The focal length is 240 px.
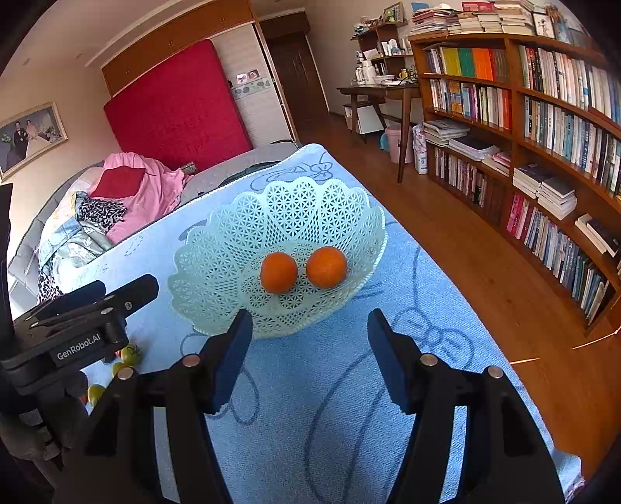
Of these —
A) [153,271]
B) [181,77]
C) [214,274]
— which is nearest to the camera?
[214,274]

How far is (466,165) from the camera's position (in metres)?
1.212

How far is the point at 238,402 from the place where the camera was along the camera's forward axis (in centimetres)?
16.1

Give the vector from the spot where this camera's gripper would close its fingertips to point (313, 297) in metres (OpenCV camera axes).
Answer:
(0.005, 0.004, 0.090)

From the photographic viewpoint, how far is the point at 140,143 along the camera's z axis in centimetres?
240.4

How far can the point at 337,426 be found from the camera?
0.429 feet

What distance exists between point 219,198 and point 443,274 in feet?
1.404

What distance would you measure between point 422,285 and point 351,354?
0.296 feet

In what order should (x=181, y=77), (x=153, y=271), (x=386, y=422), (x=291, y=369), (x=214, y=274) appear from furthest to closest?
1. (x=181, y=77)
2. (x=153, y=271)
3. (x=214, y=274)
4. (x=291, y=369)
5. (x=386, y=422)

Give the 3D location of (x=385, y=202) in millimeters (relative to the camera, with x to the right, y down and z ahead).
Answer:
(533, -353, 1555)

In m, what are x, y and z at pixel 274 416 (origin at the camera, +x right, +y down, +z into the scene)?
(-0.024, 0.120, 0.146)

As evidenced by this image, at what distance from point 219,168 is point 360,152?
57.59 inches

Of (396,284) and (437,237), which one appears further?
(437,237)

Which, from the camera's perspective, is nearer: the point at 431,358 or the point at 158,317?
the point at 431,358

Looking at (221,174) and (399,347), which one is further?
(221,174)

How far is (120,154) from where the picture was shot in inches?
63.39

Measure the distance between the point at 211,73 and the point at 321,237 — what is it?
3.091 m

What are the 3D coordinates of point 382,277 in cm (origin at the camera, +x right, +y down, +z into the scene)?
(7.1, 2.2, 21.8)

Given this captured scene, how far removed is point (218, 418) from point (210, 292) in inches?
5.03

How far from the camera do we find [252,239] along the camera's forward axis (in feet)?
0.970

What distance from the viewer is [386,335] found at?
0.091 metres

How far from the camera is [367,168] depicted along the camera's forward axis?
202.8cm

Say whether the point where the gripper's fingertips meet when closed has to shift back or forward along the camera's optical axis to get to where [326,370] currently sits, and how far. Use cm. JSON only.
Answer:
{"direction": "forward", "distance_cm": 3.6}

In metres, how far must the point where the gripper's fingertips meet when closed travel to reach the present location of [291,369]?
0.071

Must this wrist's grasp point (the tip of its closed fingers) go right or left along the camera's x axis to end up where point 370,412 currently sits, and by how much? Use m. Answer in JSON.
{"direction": "right", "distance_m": 0.042}

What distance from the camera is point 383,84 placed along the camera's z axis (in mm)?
1346

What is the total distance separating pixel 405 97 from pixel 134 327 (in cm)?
179.4
